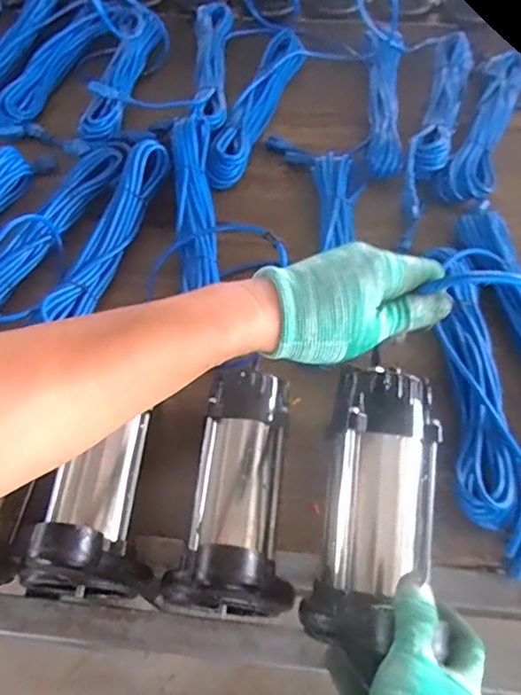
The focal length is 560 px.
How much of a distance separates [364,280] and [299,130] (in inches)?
25.08

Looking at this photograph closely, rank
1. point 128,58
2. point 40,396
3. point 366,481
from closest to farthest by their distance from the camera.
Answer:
1. point 40,396
2. point 366,481
3. point 128,58

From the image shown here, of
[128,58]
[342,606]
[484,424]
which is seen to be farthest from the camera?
[128,58]

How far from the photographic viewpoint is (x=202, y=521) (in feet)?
1.725

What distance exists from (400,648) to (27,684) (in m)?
1.158

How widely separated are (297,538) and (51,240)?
20.19 inches

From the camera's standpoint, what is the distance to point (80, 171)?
2.704ft

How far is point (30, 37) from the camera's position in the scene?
3.309 feet

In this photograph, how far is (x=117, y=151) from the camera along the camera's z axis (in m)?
0.824

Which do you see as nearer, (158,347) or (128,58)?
(158,347)

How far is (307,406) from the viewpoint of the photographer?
67.9 cm

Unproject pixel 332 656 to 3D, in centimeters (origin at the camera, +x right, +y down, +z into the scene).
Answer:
(5.7, 24.2, 43.5)

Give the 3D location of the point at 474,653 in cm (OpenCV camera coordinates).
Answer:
(14.9, 21.3, 38.6)

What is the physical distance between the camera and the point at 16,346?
0.327m

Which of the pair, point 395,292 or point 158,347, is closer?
point 158,347

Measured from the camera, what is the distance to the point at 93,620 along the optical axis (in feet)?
1.793

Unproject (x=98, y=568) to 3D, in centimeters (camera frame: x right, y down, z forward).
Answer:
(-13.5, 18.4, 46.3)

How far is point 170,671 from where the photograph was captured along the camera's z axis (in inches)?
47.76

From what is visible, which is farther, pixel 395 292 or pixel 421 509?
pixel 421 509

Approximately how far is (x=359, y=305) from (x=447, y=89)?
0.695 meters

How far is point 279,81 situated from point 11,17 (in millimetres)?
535

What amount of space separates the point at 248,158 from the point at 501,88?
0.410m

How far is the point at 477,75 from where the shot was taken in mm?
929
